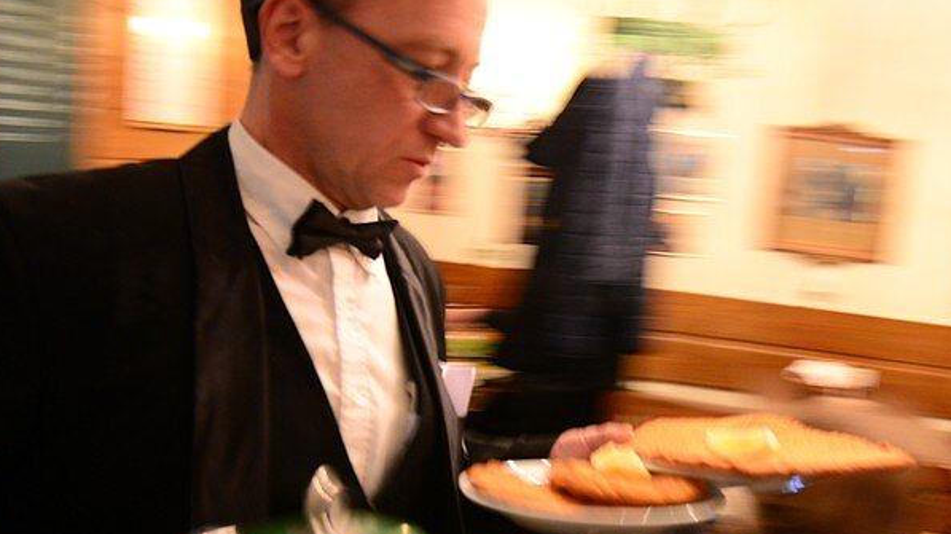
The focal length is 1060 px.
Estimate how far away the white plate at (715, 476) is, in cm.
160.2
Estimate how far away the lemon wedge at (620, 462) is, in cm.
173.2
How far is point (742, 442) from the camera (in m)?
1.711
